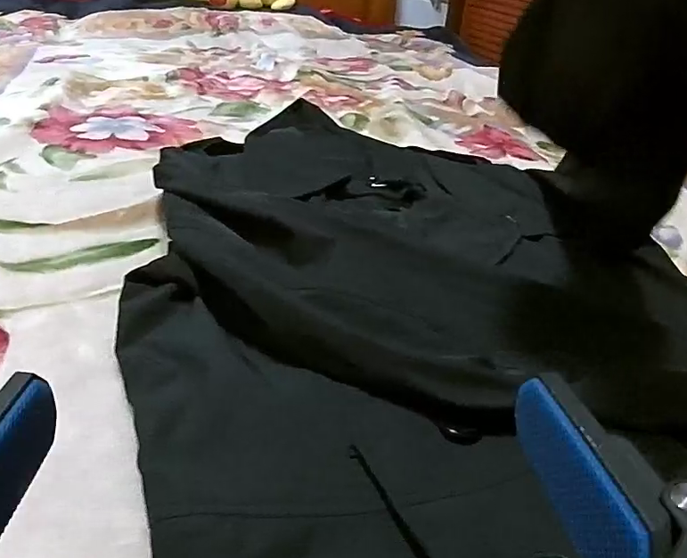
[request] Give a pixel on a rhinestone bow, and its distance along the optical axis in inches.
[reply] Can't see any rhinestone bow
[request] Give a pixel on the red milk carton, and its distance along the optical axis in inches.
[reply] No red milk carton visible
[request] Which lies at the greater depth: the spot at pixel (312, 7) or the large black coat at (341, 340)?
[reply] spot at pixel (312, 7)
